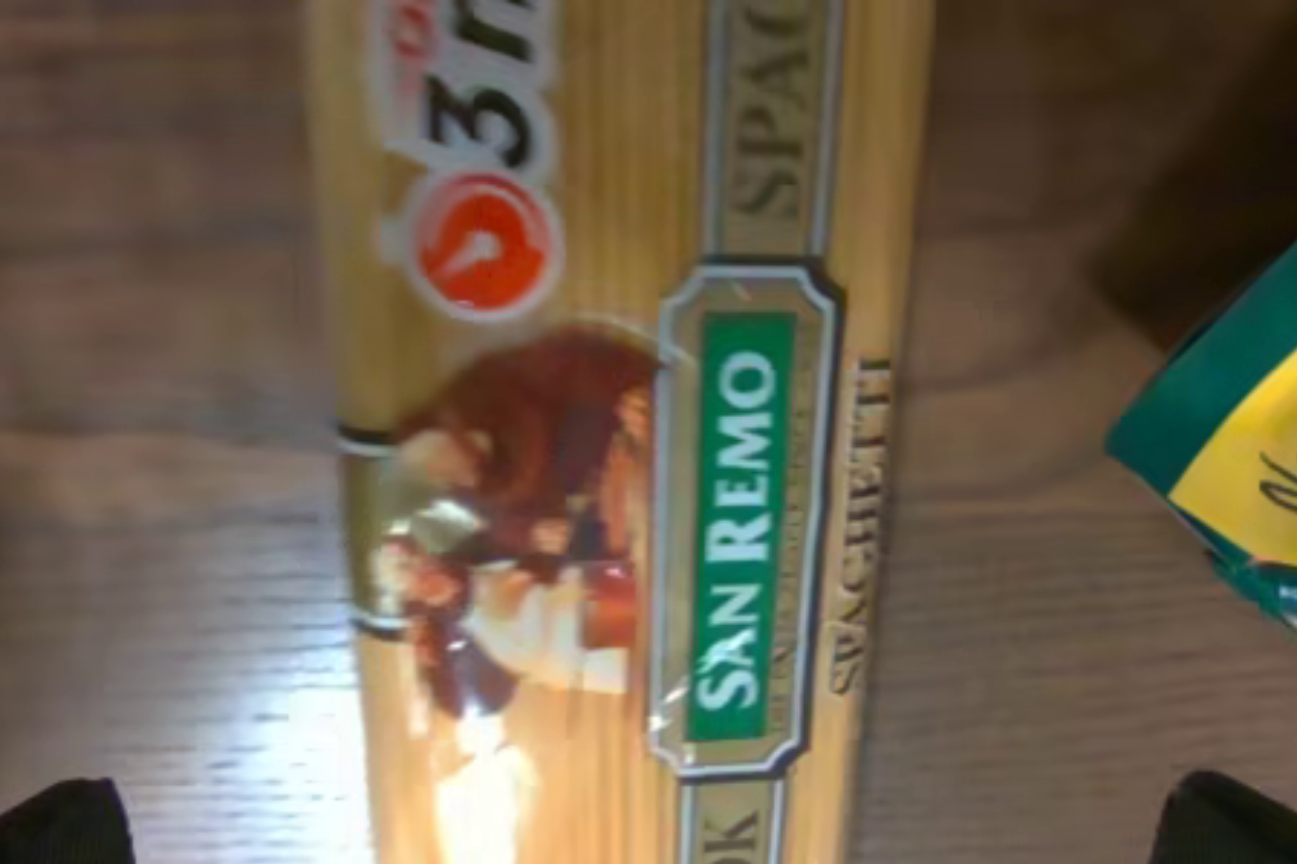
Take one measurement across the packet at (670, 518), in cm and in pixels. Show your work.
Real size ≈ 8.0 cm
Edge pixels: (348, 518), (879, 518)
Size in pixels = 879 - 348 = 531 px
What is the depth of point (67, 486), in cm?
16.7
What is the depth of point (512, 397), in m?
0.13
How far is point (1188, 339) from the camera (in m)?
0.14
